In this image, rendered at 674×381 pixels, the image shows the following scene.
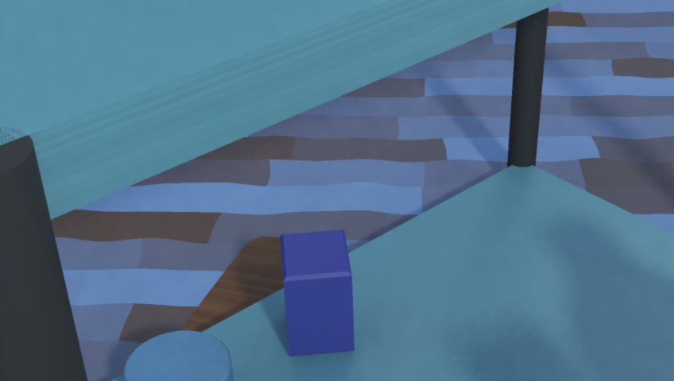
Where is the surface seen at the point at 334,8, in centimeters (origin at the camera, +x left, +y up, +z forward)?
(0.1, 3.5, 19.2)

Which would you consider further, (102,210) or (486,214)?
(102,210)

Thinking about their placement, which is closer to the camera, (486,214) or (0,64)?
(0,64)

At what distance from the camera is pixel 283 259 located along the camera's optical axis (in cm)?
42.3

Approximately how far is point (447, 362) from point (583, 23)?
408 millimetres

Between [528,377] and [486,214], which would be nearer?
[528,377]

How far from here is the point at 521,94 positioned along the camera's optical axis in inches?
21.06

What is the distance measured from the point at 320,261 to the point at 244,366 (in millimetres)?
57

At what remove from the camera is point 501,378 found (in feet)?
1.377

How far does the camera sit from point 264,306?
464 millimetres

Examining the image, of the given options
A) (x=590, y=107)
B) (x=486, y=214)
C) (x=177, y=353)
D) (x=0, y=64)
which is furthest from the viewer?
(x=590, y=107)

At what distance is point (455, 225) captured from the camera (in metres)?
0.514

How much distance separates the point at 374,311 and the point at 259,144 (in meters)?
0.194

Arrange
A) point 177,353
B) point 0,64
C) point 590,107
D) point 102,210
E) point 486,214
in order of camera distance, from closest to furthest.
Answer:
point 0,64 < point 177,353 < point 486,214 < point 102,210 < point 590,107

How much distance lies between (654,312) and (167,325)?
8.84 inches

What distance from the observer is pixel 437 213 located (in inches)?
20.59

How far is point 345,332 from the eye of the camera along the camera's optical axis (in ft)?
1.408

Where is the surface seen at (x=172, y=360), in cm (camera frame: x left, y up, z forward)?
(6.6, -6.8, 40.2)

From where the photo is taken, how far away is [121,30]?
0.187 m

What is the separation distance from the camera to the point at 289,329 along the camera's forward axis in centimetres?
42.5

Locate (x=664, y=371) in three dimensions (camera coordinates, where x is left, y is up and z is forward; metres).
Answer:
(-0.136, -0.075, 0.420)

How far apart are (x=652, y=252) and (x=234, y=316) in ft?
0.667

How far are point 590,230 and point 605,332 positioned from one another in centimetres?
7.7
